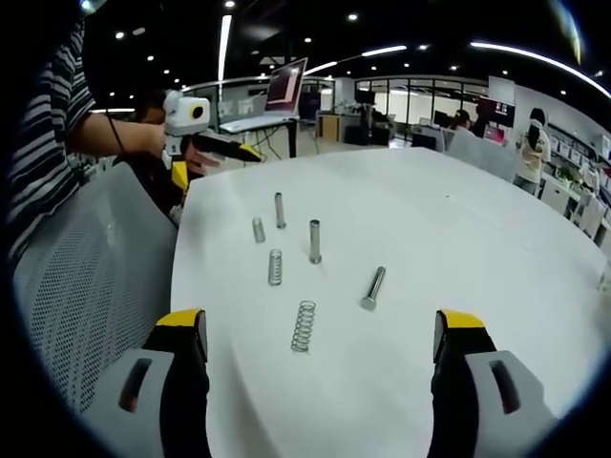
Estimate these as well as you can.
From the camera, how far is the open laptop @ <287, 88>? I need it in inches. Format: JSON Answer: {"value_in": 26.7}
Determine the additional camera distance of the surface at <158, 271> over the surface at <216, 300>. I need it in inches. Format: JSON Answer: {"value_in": 1.8}
In this photo, does the surface at <254, 112> lie less than 100 inches from the point the shot was taken from? Format: JSON Answer: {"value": false}
Work out how far the open laptop @ <287, 88> is from the surface at <402, 205>. I need it in inches. Format: JSON Answer: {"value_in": 26.0}
Depth of the surface at <440, 266> from the viewer? I need it in inches. Format: JSON Answer: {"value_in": 9.3}
